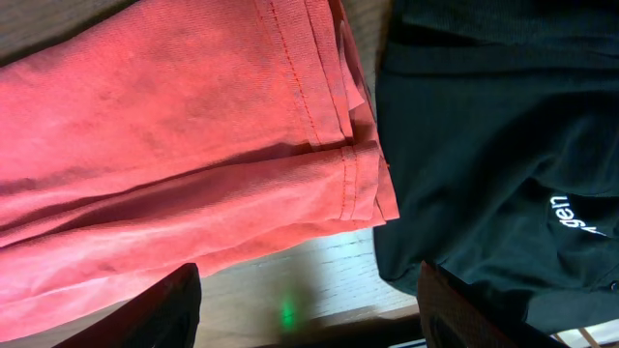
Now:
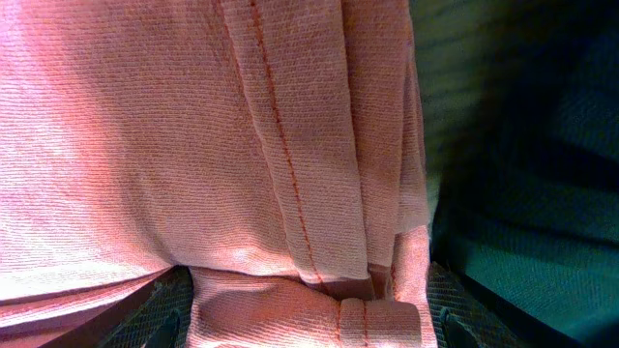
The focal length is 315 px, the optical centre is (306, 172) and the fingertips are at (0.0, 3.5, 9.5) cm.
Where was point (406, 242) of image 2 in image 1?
[356, 114]
